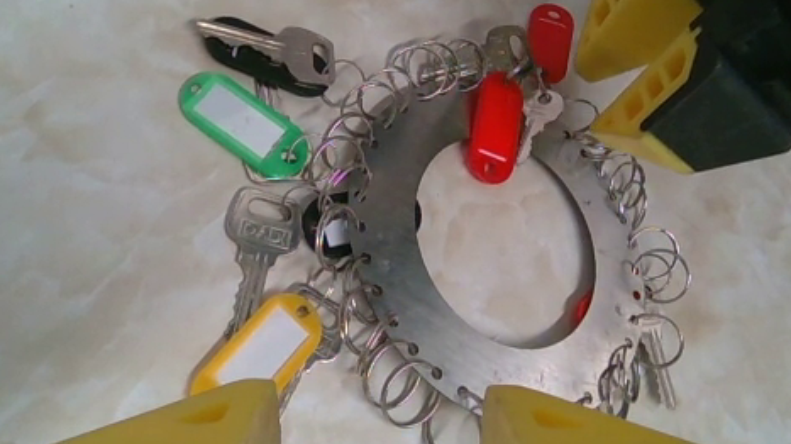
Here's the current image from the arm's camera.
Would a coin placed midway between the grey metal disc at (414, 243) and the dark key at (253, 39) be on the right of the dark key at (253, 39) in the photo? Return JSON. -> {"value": "yes"}
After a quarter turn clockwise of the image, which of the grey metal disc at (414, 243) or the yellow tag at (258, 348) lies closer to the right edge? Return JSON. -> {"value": "the grey metal disc"}
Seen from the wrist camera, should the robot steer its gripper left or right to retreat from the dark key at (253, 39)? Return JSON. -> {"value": "right"}
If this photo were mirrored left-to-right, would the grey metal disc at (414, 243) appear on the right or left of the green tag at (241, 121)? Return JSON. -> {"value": "left"}
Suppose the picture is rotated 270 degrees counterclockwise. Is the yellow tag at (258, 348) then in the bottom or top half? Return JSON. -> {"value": "top"}
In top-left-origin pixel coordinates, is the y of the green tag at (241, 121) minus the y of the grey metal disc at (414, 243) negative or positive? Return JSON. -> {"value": "negative"}
